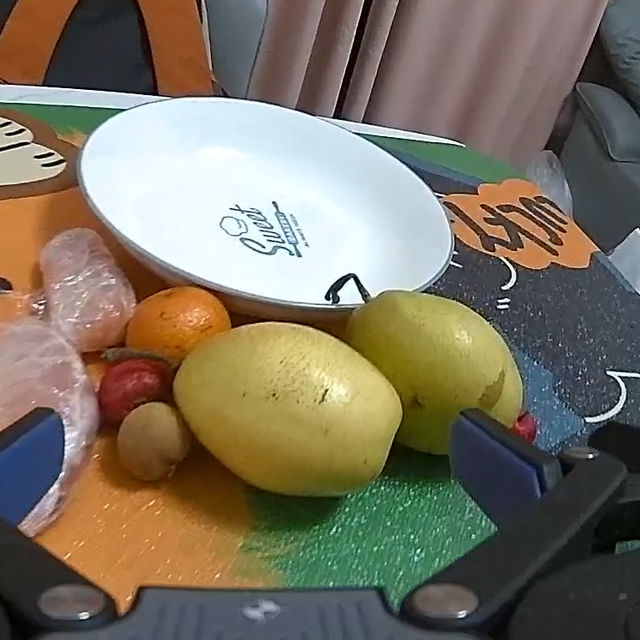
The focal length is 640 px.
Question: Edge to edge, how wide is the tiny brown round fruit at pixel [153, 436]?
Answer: 1.0 inches.

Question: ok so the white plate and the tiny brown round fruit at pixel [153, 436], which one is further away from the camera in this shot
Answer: The white plate.

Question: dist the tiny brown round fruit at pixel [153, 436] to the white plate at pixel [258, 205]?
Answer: 7.7 inches.

